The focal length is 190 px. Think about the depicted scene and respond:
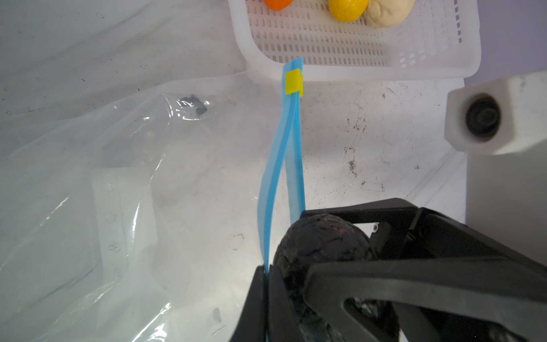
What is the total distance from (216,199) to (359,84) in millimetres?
296

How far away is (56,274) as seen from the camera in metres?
0.19

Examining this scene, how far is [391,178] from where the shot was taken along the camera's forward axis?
34.6cm

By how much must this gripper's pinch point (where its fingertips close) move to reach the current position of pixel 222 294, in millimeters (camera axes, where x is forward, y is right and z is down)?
(147, -57, 96)

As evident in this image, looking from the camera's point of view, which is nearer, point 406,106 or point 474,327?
point 474,327

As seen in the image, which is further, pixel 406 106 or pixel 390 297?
pixel 406 106

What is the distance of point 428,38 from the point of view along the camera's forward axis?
0.994 ft

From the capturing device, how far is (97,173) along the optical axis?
0.667 feet

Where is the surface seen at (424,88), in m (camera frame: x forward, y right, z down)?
(0.387, 0.313, -0.151)

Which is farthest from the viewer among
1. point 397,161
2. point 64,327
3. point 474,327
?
point 397,161

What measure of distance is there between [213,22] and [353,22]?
9.12 inches

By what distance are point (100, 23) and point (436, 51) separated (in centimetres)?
45.2

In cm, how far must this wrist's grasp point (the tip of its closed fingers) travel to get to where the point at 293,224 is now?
3.2

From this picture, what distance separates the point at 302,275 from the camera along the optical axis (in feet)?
0.30

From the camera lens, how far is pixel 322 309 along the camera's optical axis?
84mm

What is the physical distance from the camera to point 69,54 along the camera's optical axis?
0.20 meters

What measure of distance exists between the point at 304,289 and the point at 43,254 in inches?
10.14

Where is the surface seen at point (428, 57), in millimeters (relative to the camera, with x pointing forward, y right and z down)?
(305, 254, -166)

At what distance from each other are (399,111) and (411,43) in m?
0.10

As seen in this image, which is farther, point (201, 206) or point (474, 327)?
point (201, 206)

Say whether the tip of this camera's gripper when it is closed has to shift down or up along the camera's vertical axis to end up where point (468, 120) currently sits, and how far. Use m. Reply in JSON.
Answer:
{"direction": "up", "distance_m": 0.074}

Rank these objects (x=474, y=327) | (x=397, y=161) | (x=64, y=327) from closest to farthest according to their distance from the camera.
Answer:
(x=474, y=327), (x=64, y=327), (x=397, y=161)

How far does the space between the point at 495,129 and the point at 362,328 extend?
0.11 metres

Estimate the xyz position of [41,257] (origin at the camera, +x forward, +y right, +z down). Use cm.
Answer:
(18.6, -22.1, 8.1)

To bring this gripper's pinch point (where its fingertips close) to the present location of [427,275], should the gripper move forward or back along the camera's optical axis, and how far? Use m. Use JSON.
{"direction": "back", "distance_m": 0.024}

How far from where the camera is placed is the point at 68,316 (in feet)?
0.63

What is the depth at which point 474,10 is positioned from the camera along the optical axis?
26.4 cm
